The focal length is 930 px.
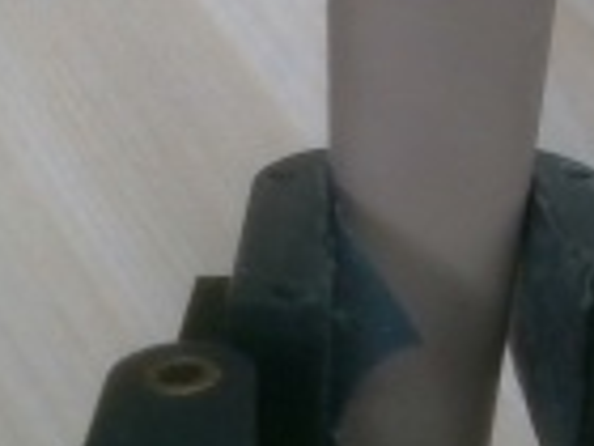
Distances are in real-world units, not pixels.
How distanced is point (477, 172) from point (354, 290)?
0.017 metres

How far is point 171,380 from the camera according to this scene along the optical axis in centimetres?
7.3

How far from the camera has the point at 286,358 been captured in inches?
2.94

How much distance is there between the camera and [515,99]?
0.268 feet

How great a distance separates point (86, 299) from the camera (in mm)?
203

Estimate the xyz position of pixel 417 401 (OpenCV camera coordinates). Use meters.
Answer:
(0.012, 0.018, 0.093)

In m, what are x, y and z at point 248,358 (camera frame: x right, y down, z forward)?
(-0.004, 0.010, 0.073)

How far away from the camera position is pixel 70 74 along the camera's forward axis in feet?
0.706

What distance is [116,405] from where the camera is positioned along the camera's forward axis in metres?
0.068

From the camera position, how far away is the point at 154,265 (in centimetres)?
20.4

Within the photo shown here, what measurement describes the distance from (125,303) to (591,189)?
131 millimetres

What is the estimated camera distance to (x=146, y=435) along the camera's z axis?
0.064m

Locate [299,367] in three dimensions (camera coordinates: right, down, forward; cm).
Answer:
(0.0, 1.1, 7.5)

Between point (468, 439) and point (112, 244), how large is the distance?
0.409 feet

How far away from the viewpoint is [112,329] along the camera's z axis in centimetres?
20.1
